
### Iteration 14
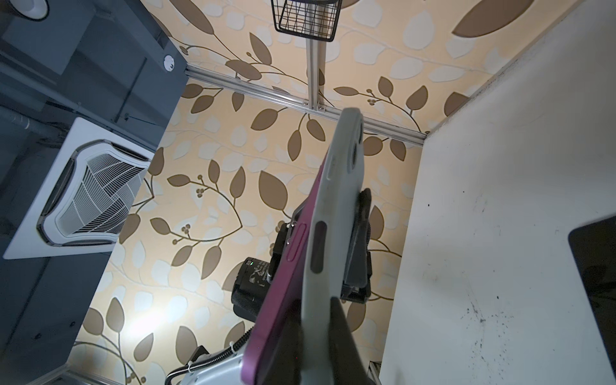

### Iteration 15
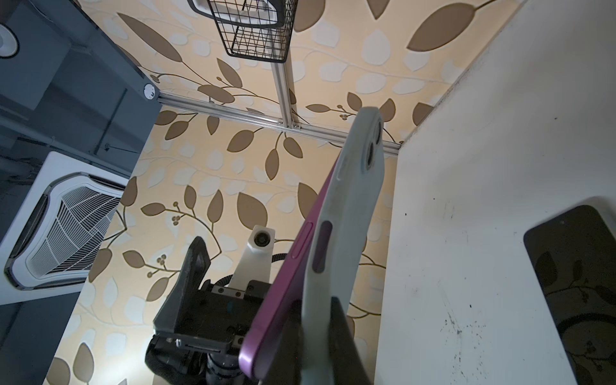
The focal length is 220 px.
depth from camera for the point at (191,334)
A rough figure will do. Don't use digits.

twenty centimetres

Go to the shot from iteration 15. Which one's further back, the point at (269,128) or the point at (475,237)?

the point at (269,128)

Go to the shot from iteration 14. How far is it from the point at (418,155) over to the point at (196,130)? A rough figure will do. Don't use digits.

eighty-six centimetres

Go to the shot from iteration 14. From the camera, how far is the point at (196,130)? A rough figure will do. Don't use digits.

eighty-three centimetres

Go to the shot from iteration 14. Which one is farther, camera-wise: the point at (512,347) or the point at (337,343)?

the point at (512,347)

